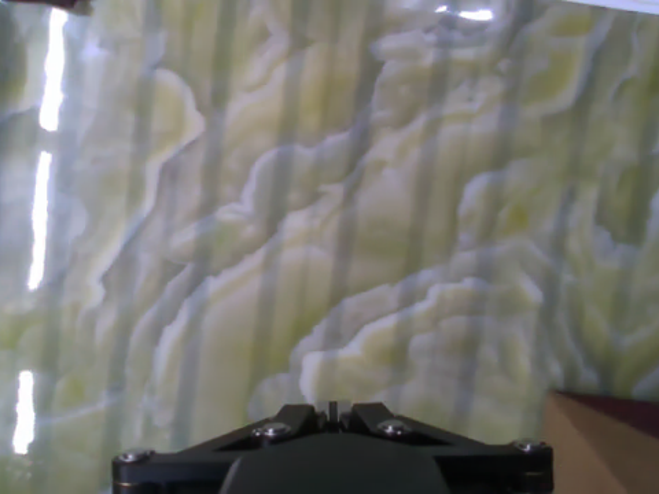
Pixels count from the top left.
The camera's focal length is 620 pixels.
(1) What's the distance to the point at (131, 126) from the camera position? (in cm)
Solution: around 34 centimetres
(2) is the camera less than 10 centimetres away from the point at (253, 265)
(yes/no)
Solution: no
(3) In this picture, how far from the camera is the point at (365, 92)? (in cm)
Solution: around 34 centimetres
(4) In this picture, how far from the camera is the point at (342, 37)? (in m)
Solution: around 0.33 metres
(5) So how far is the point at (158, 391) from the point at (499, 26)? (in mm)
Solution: around 276 millimetres
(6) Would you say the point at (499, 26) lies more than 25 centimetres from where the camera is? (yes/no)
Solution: yes
